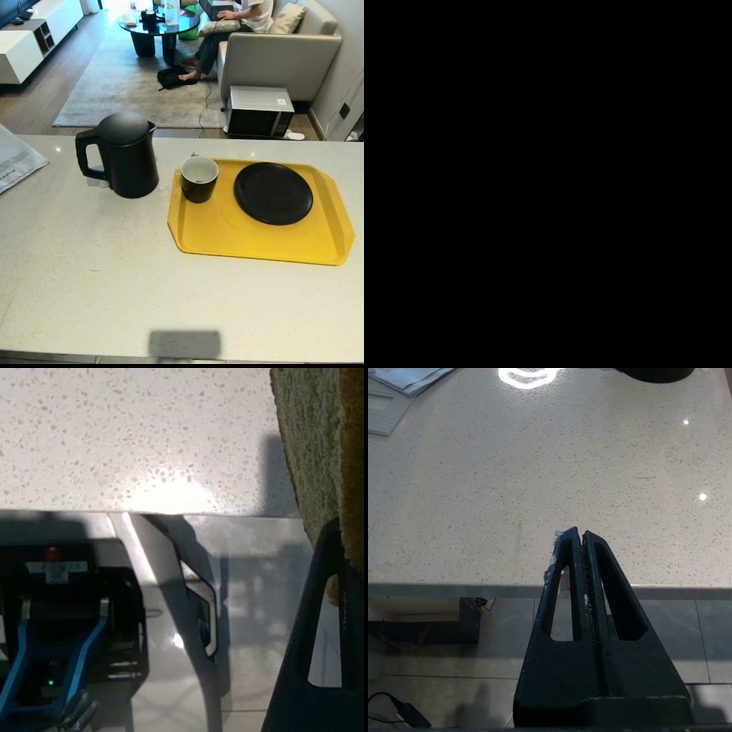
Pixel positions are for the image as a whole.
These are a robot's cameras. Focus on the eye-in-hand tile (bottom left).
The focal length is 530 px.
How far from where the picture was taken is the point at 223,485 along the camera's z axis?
42.8cm

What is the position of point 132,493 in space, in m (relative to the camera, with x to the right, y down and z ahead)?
(-0.036, -0.045, 0.438)

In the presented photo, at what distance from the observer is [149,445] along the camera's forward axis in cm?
43.0

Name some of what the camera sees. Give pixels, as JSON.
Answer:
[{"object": "spongy green bread", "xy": [363, 387]}]

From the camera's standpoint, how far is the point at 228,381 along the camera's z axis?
0.413m

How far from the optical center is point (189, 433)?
42.5 cm

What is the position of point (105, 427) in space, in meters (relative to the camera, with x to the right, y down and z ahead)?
(-0.055, -0.093, 0.432)

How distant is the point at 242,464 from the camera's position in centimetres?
42.3

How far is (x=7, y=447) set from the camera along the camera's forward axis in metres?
0.444

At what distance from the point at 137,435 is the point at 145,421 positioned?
1.2 cm

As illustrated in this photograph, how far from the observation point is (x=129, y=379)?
42.4 cm

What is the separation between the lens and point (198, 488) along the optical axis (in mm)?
431

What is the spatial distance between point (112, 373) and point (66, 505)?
10.8 cm
